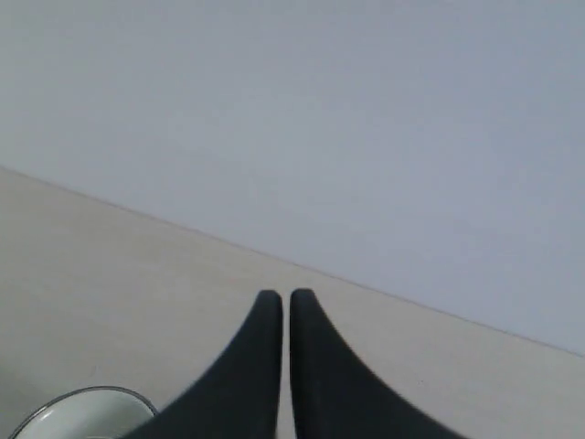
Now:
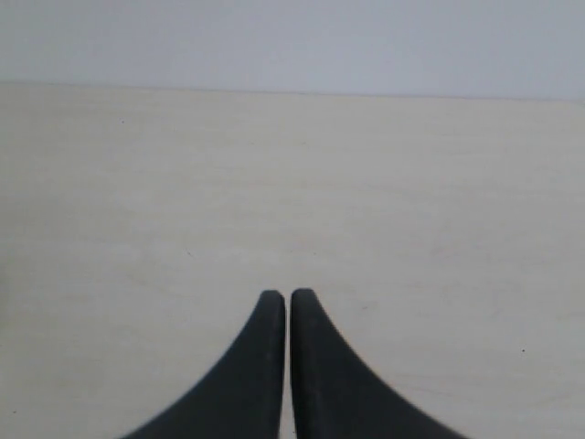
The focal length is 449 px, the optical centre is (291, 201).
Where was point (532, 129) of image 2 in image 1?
out of view
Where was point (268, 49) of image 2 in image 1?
[412, 271]
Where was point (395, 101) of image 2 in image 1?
[529, 348]
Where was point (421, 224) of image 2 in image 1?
out of view
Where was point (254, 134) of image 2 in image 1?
[385, 360]
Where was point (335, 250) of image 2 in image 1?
out of view
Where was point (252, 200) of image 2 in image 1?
out of view
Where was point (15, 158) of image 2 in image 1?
[192, 336]
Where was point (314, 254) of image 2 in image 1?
out of view
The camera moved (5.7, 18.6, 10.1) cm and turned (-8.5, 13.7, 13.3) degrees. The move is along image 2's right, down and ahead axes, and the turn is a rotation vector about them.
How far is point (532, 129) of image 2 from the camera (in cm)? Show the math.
Same point in image 1: out of view, so can't triangulate
Estimated depth ~ 57.1 cm
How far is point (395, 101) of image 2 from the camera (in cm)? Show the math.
Same point in image 1: (529, 348)
Lens distortion: small
Without the rotation = (529, 348) rotated by (8.5, -13.7, -13.3) degrees = (417, 228)
Parallax in y = 228 - 101 = 127 px
Pixels from centre = 228 - 201 = 27 px
Depth = (focal length * move down - pixels from centre * move ahead) / parallax = (449 * 18.6 - 27 * 10.1) / 127 = (8351.4 - 272.7) / 127 = 8078.7 / 127 = 63.6 cm
